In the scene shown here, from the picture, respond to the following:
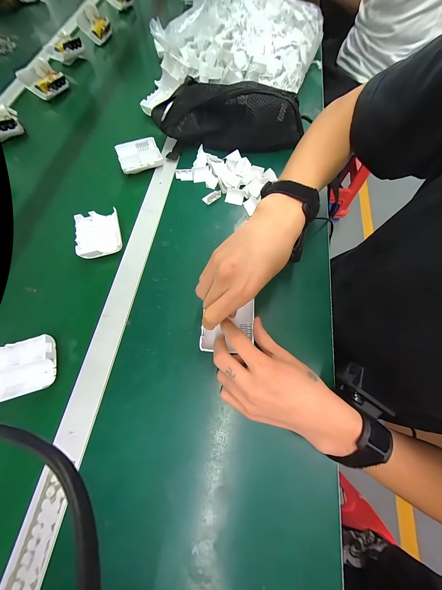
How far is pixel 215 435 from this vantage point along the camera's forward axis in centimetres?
24.1

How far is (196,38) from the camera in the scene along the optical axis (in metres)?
0.465

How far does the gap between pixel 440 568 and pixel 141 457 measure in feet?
1.757

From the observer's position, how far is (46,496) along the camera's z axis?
0.727 ft

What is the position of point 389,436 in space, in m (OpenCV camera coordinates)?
(0.172, 0.144, 0.199)

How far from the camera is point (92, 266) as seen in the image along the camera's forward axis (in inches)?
13.65

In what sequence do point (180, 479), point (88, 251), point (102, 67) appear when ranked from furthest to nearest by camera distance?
1. point (102, 67)
2. point (88, 251)
3. point (180, 479)

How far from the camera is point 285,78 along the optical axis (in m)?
0.398

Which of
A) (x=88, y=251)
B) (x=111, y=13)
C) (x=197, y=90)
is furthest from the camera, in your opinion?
(x=111, y=13)

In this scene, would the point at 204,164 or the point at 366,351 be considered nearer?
the point at 366,351

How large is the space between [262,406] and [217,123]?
1.514 ft

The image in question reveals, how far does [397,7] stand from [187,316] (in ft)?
3.265

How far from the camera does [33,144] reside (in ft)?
1.506

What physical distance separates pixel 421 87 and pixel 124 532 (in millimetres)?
551

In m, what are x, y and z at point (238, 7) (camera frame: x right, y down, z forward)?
(0.036, -0.601, 0.409)

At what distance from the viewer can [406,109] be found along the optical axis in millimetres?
198

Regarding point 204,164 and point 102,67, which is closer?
point 204,164

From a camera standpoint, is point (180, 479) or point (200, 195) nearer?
point (180, 479)

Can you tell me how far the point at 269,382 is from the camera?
19.3cm

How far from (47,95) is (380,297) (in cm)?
79.0

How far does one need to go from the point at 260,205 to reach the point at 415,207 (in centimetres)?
15.7

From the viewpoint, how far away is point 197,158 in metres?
0.388

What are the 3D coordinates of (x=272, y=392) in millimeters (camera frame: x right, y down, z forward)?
(51, 95, 192)
